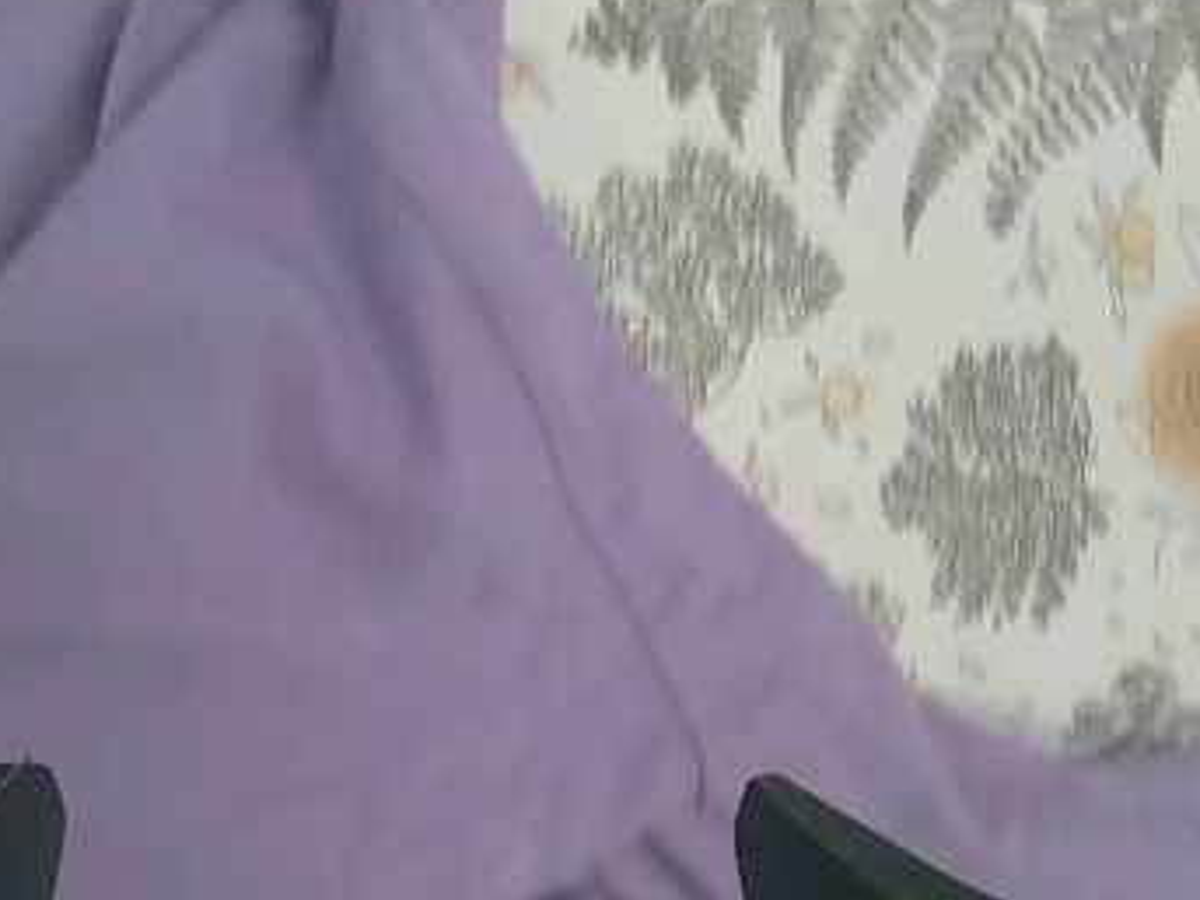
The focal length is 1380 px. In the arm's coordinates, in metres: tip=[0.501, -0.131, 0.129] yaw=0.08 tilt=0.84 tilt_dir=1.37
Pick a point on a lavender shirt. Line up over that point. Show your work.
Lavender shirt: at (43, 334)
Going straight down, the gripper lands at: (215, 687)
Offset right in the image ≈ -0.030 m
Offset up in the image ≈ 0.063 m
Image right, in the arm's axes = (cos(yaw), sin(yaw)) = (cos(0.08), sin(0.08)) = (0.997, 0.080)
Image up, in the arm's axes = (-sin(yaw), cos(yaw)) = (-0.080, 0.997)
Move = offset right × image right + offset up × image up = -0.030 × (0.997, 0.080) + 0.063 × (-0.080, 0.997) = (-0.035, 0.060) m
New position = tip + move = (0.501, -0.131) + (-0.035, 0.060) = (0.466, -0.071) m
Distance to move = √((-0.035)² + 0.060²) = 0.069 m
Lined up to begin with (within 0.02 m)? 0.069 ≥ 0.02, so no
